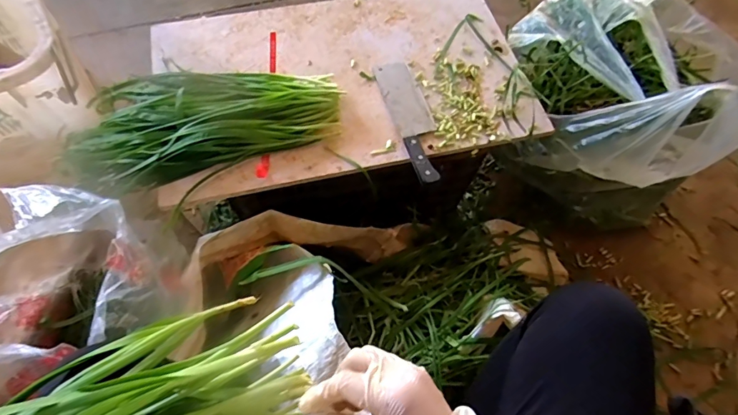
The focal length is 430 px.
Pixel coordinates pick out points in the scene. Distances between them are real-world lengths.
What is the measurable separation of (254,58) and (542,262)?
0.74 metres

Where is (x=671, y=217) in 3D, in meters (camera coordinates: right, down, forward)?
(0.797, 0.025, 1.123)

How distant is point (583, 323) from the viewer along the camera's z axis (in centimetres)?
50.6

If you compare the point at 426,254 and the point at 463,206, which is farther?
the point at 463,206

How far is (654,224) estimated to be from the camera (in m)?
1.11

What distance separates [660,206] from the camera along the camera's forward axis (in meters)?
1.13

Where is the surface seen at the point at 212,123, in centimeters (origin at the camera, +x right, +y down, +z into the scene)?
(-24.3, -13.0, 65.9)

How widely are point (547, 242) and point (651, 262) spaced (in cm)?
28.3

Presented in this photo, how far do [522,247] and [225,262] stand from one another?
2.091 ft

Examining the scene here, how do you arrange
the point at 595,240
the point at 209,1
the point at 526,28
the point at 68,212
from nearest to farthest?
the point at 68,212 → the point at 526,28 → the point at 595,240 → the point at 209,1

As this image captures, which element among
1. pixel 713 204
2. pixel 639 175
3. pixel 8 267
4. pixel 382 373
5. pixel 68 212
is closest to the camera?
pixel 382 373

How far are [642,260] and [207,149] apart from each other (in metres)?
1.02

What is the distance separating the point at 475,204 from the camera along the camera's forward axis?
1.06 metres

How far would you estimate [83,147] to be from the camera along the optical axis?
0.67 m

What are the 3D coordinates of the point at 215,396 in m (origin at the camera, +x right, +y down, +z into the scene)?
(-0.127, 0.157, 0.354)

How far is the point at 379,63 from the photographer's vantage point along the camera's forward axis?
0.81 meters

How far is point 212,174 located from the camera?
2.246 ft

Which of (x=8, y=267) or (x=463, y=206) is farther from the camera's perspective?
(x=463, y=206)

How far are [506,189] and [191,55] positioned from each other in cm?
77.8

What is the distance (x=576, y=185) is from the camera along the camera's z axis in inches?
38.93

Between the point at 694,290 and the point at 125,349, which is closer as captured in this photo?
the point at 125,349

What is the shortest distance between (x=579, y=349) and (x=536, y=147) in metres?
0.48

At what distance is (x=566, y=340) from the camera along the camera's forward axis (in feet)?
1.68
